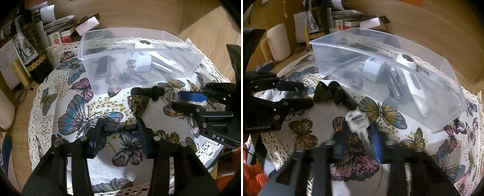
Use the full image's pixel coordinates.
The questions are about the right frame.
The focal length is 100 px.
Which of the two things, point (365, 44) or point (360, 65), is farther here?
point (365, 44)

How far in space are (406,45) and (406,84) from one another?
0.157 metres

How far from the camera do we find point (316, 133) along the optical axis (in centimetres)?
11.0

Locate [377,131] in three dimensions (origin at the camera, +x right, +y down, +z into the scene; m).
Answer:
(0.015, 0.034, 0.097)

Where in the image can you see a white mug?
[278, 42]

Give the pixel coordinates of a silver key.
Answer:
(358, 122)

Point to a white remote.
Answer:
(413, 84)

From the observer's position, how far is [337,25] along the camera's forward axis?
0.840 ft

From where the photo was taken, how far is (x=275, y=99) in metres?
0.136

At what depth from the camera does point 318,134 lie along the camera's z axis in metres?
0.110

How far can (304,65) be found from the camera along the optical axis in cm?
20.4

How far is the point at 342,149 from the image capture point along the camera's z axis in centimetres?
7.0

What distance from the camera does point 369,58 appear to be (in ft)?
0.339

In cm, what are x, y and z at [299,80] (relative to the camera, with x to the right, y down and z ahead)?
(-13.9, -3.9, 17.4)

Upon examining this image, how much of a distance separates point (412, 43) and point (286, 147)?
31.0 cm

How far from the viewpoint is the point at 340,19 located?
0.773ft

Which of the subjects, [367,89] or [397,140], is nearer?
[397,140]

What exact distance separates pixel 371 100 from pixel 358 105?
0.072ft

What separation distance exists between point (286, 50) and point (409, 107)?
1.409 feet

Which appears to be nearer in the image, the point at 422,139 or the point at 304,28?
the point at 422,139
